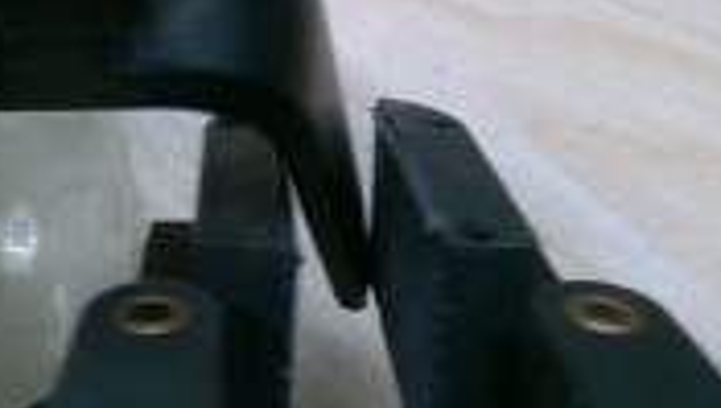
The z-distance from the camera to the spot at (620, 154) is 0.141 meters.
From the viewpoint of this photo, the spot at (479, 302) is 0.077 meters away.
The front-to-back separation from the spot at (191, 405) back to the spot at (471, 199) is 0.022 meters.
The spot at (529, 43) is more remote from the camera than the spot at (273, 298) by 0.076 meters.
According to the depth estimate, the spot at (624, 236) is 0.135 meters from the camera.
